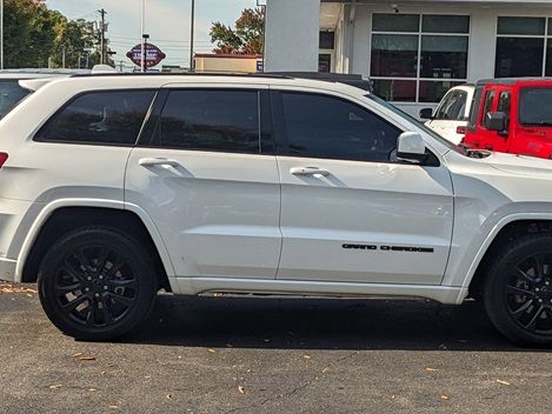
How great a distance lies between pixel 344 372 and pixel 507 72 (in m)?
18.4

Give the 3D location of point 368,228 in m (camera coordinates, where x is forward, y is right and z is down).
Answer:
(5.88, 0.63, 0.15)

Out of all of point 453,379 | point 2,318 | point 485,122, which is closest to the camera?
point 453,379

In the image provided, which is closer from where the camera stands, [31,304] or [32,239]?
[32,239]

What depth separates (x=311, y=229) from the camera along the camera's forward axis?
5896mm

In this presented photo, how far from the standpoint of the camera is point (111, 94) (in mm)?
6180

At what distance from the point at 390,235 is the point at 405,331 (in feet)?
3.33

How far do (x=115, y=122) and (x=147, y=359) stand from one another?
5.47ft

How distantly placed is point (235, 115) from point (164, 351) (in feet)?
5.59

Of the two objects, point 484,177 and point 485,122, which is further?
point 485,122

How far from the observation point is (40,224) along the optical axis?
6010mm

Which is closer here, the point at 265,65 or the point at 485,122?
the point at 485,122

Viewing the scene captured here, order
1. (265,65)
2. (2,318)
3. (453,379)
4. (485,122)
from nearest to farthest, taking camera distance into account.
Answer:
(453,379)
(2,318)
(485,122)
(265,65)

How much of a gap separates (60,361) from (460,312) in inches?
131

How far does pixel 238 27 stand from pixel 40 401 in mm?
67137

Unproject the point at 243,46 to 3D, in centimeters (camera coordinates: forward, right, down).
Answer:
(7072, -267, -1303)

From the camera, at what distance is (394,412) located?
15.6 ft

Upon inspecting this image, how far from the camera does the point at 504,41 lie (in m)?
22.2

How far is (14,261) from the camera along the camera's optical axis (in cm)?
608

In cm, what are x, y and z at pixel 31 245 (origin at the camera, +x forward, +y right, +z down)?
(606, -170, 27)

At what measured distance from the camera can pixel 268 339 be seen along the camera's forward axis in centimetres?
626

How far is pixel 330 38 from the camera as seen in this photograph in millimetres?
28932

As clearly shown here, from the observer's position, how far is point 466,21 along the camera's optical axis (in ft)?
72.7
